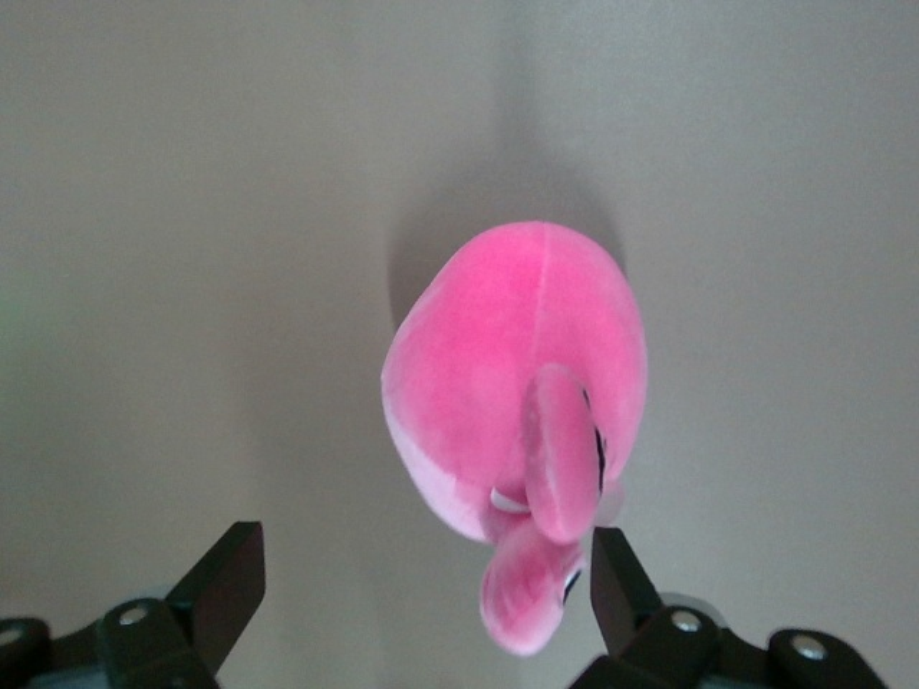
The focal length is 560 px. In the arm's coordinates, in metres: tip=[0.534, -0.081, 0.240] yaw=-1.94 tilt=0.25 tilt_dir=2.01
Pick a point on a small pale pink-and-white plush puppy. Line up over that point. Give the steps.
Small pale pink-and-white plush puppy: at (514, 372)
Spot straight below the gripper: (472, 443)
Error right in the image ≈ 0.017 m
Error up in the image ≈ 0.032 m
Image right, in the arm's axes = (cos(yaw), sin(yaw)) = (cos(-1.94), sin(-1.94)) = (-0.361, -0.933)
Image up, in the arm's axes = (-sin(yaw), cos(yaw)) = (0.933, -0.361)
Move = error right × image right + error up × image up = 0.017 × (-0.361, -0.933) + 0.032 × (0.933, -0.361) = (0.024, -0.027) m
Goal = tip + move = (0.534, -0.081) + (0.024, -0.027) = (0.558, -0.108) m
Length of the move = √(0.024² + (-0.027)²) = 0.036 m
Already lined up (within 0.02 m)? 0.036 ≥ 0.02, so no
